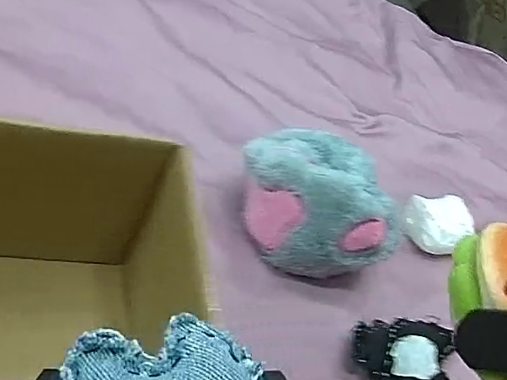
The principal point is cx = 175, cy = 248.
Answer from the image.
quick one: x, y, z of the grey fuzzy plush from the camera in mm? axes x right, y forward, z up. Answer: 82, 328, 16
